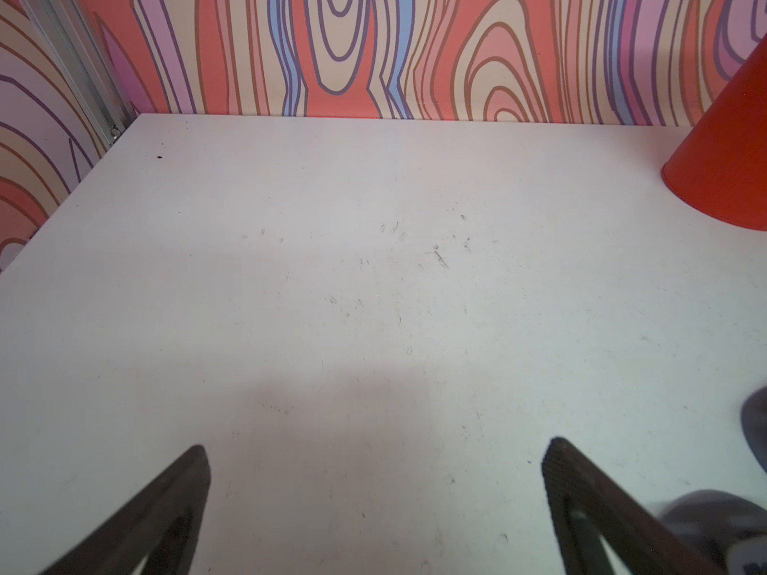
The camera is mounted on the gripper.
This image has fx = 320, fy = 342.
The forward offset of the red cup located at x=745, y=168 from the gripper's fingertips along the approach axis is 21 cm.
To be aimed dead at the red cup located at x=745, y=168, I should move in my camera view up.
The left-right offset of the red cup located at x=745, y=168 with respect to the end effector is 30 cm to the right.
